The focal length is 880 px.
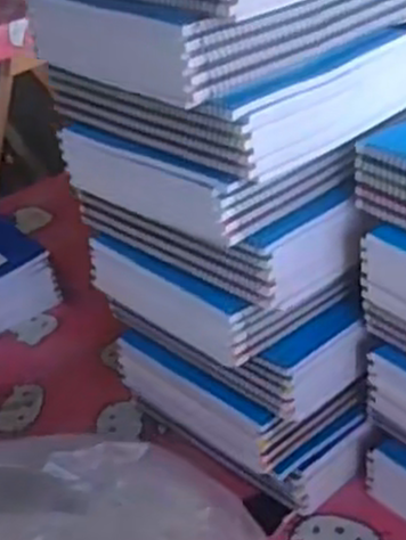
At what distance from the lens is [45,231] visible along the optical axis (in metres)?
1.39

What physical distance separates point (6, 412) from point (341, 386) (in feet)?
1.31

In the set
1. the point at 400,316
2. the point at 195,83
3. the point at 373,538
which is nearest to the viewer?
the point at 195,83

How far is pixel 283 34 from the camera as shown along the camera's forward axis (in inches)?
25.51

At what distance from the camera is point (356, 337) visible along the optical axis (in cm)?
77.3

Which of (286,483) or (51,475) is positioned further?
(286,483)

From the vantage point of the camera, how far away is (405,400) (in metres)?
0.74

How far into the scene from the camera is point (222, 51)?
2.004ft

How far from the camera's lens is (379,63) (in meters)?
0.69

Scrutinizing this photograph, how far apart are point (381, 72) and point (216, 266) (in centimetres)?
20.4

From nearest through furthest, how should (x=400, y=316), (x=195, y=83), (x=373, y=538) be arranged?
(x=195, y=83), (x=400, y=316), (x=373, y=538)

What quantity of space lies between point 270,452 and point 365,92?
32.2 centimetres

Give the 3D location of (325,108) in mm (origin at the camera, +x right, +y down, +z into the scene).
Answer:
(93, -123, 666)

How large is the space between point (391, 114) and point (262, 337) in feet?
0.70

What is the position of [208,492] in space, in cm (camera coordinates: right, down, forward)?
(0.4, 16.9, 67.5)

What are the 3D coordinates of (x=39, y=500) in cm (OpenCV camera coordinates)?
(-12.2, 17.3, 67.4)

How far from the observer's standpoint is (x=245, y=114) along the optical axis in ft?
2.03

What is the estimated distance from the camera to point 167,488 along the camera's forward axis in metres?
0.68

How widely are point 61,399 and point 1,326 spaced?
165 millimetres

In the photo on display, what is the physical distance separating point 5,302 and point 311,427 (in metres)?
0.50

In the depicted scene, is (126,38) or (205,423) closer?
(126,38)

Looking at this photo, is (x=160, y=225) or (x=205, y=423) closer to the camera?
(x=160, y=225)

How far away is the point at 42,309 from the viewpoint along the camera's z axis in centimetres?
117.4
